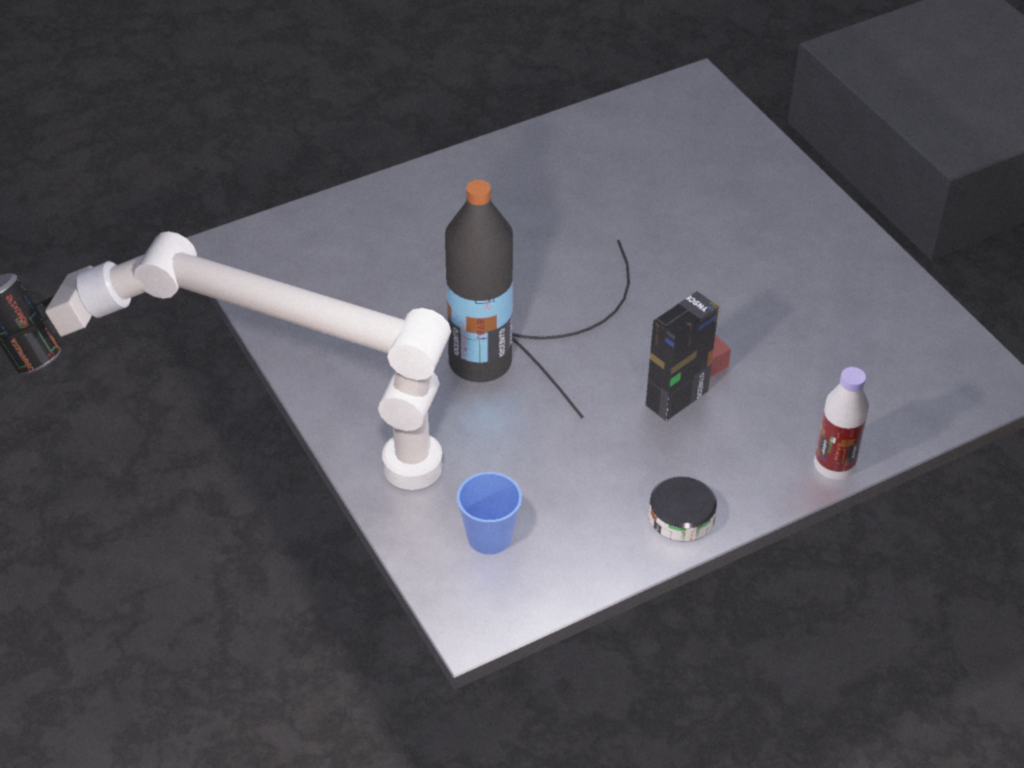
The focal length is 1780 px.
deeper of the cup located at (489, 510) and the spot at (680, 719) ... The spot at (680, 719)
spatial distance the can located at (682, 508) to the spot at (996, 6) ... 203 centimetres
d(the spot at (459, 489), the spot at (672, 524)) ... 27 centimetres
camera depth of the can located at (682, 508) ... 223 centimetres
lens-to-bottle located at (842, 426) distance ... 224 centimetres
the spot at (459, 489) depth estimate ... 219 centimetres
closer to camera (the spot at (508, 526) vs the spot at (13, 507)) ... The spot at (508, 526)
